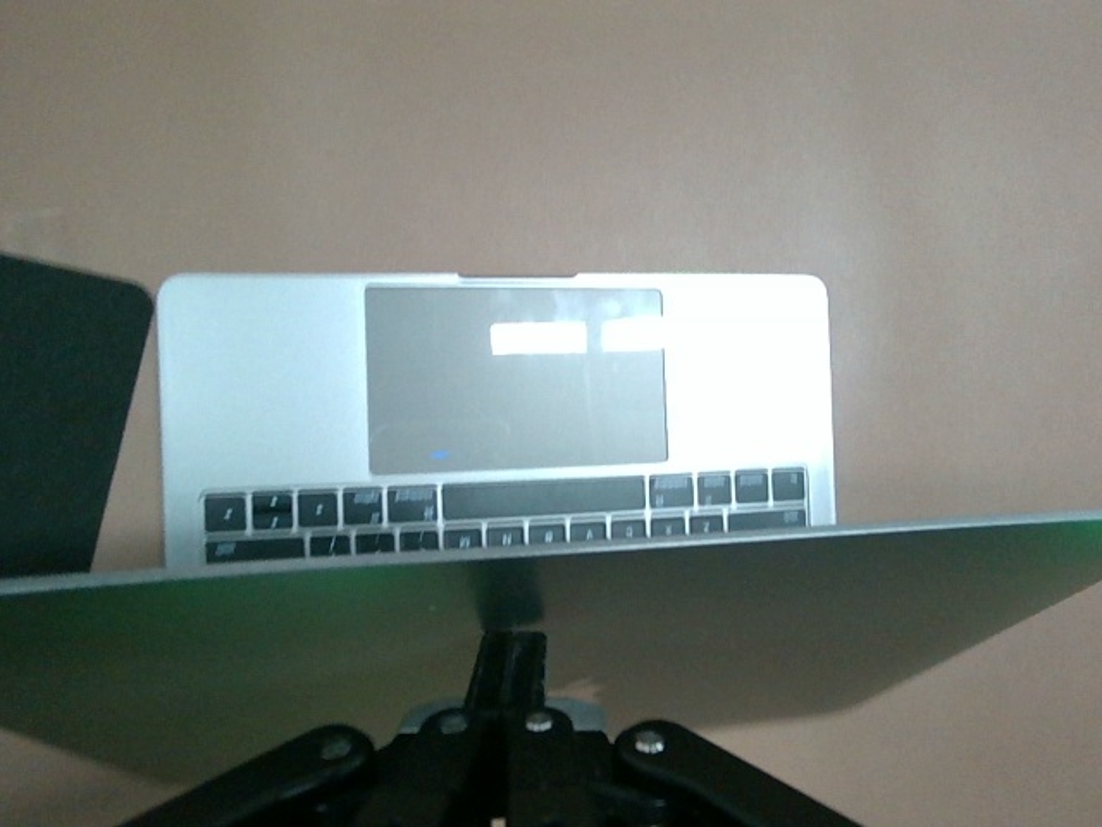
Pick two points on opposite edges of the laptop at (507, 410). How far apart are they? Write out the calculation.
Real size ≈ 30.5 cm
Edge pixels: (162, 421), (830, 400)
Size in pixels = √((830 - 162)² + (421 - 400)²) = 668 px
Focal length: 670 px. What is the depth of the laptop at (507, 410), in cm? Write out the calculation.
Distance from the camera = focal length × real size / size in pixels = 670 × 30.5 / 668 = 30.6 cm
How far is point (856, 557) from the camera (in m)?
0.164
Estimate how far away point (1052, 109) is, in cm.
35.8
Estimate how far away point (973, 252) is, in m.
0.348
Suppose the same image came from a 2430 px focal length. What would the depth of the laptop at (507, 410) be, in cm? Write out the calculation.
Distance from the camera = focal length × real size / size in pixels = 2430 × 30.5 / 668 = 111.0 cm
